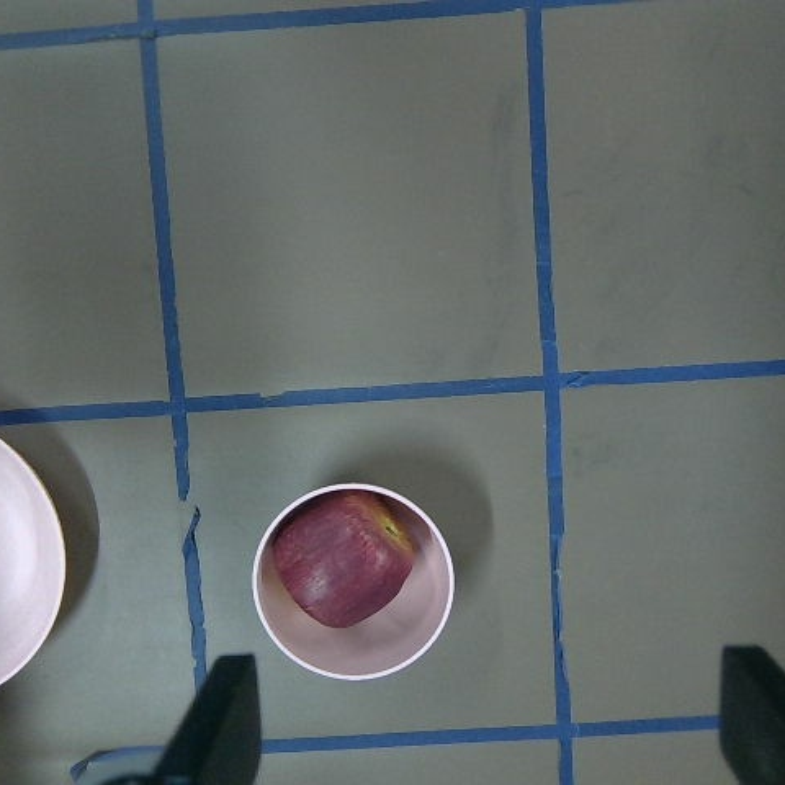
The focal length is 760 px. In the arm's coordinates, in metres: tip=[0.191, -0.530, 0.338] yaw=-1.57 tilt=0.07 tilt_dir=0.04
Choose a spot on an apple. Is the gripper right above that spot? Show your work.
Apple: at (344, 551)
Spot straight below the gripper: (454, 468)
Gap right in the picture: about -0.069 m
Gap up in the picture: about -0.045 m
Picture right, in the arm's axes = (cos(yaw), sin(yaw)) = (cos(-1.57), sin(-1.57)) = (0.001, -1.000)
Picture up, in the arm's axes = (-sin(yaw), cos(yaw)) = (1.000, 0.001)
Move = gap right * picture right + gap up * picture up = -0.069 * (0.001, -1.000) + (-0.045) * (1.000, 0.001) = (-0.045, 0.069) m
Goal = tip + move = (0.191, -0.530) + (-0.045, 0.069) = (0.146, -0.461) m
Distance to move = sqrt((-0.045)^2 + 0.069^2) = 0.082 m
Lined up (within 0.02 m)? 0.082 >= 0.02, so no
